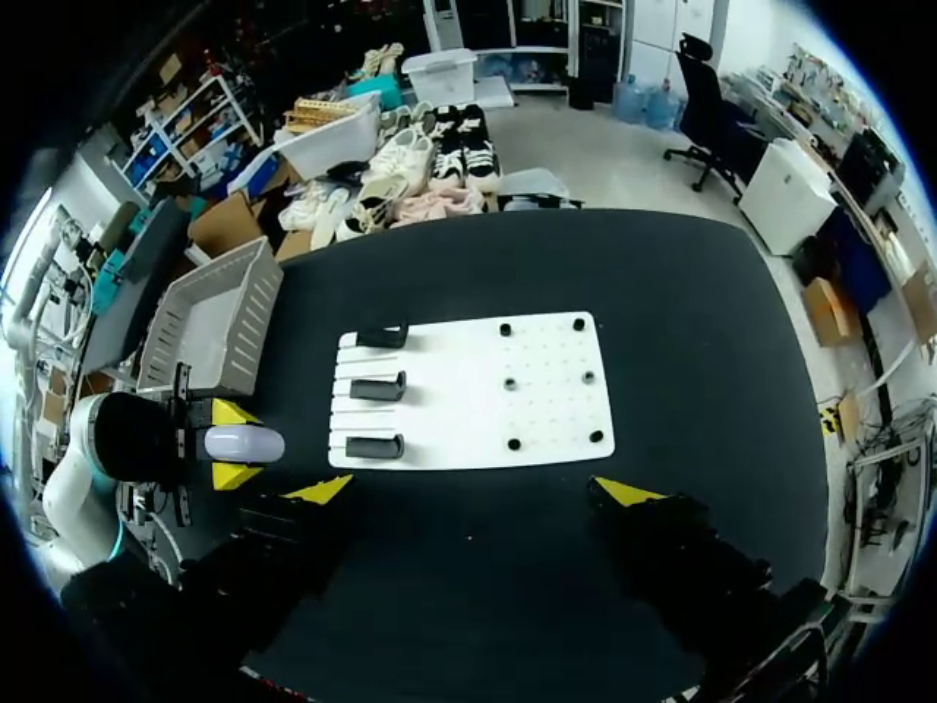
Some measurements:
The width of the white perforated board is 0.16 metres.
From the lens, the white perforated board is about 0.31 metres away.
